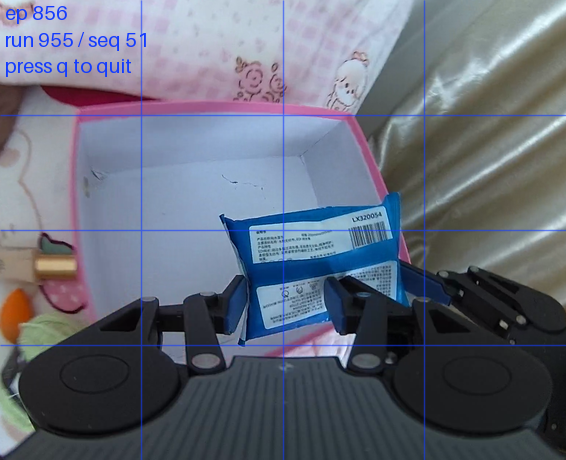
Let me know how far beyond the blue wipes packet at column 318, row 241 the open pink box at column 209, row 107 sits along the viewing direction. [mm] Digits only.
51

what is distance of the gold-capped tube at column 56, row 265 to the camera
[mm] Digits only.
178

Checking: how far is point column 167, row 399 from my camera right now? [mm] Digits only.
45

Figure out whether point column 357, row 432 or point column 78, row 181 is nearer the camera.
point column 357, row 432

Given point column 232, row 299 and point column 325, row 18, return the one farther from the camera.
point column 325, row 18

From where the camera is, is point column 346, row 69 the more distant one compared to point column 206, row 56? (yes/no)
Yes

